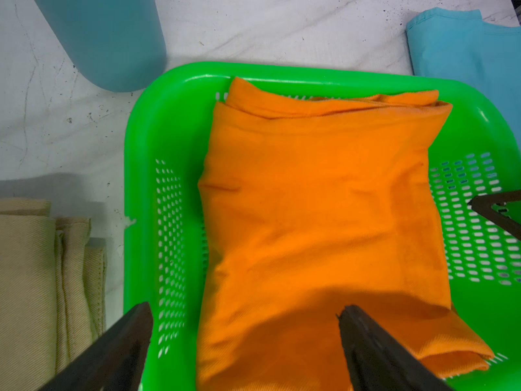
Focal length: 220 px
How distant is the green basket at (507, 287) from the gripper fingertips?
Approximately 290 mm.
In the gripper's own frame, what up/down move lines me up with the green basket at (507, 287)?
Down by 91 mm.
